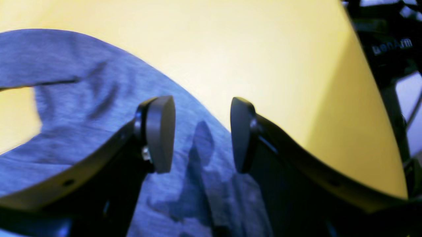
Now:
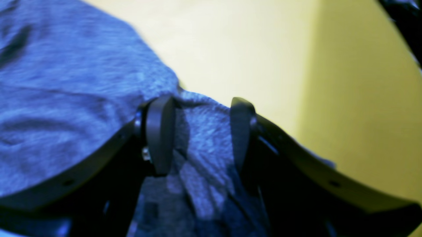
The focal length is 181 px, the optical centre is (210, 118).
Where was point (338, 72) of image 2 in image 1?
[336, 144]
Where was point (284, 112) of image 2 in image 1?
hidden
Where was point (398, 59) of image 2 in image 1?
[380, 139]
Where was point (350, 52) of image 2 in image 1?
[348, 130]
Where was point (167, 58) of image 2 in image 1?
[220, 121]
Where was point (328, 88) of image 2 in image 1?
[328, 155]
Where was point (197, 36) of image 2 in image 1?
hidden
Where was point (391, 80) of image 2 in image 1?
[372, 154]
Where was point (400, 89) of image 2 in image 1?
[377, 160]
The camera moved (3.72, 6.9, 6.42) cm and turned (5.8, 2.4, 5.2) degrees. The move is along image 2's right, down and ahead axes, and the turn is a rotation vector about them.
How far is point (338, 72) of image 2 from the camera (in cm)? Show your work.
Match in image 1: (336, 144)
Lens distortion: small
Corrected for the turn = (336, 144) rotated by (-5.8, -2.4, -5.2) degrees = (330, 151)
Parallax in y = 151 - 72 = 79 px
Pixels from centre = 151 - 118 = 33 px
Depth = (focal length * move down - pixels from centre * move ahead) / parallax = (181 * 6.9 - 33 * 6.42) / 79 = (1248.9 - 211.86) / 79 = 1037.04 / 79 = 13.1 cm
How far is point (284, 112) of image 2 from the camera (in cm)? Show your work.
Match in image 1: hidden, so can't triangulate
Depth ≈ 12.8 cm
